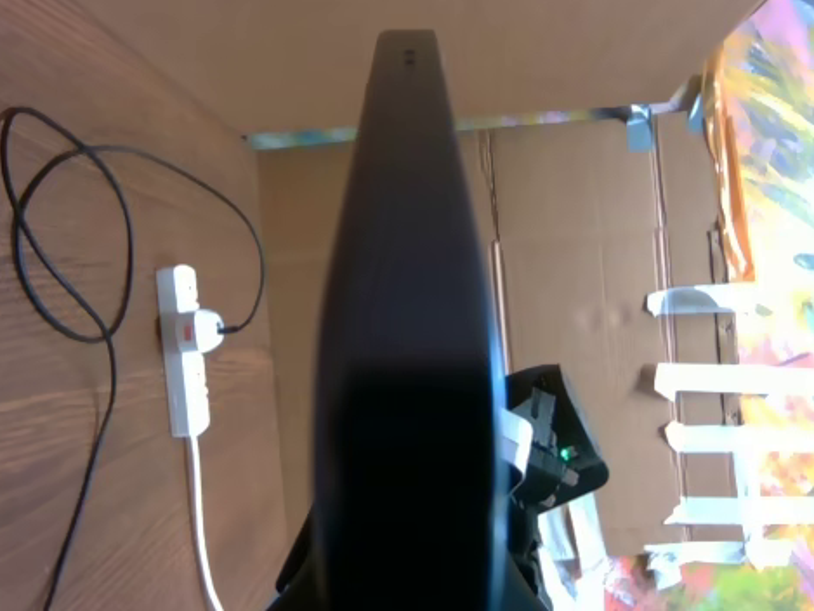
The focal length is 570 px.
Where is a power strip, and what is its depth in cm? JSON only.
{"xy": [193, 335], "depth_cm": 65.5}
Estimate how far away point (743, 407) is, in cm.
104.6
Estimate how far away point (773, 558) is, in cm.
105.2
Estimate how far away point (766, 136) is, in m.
1.039
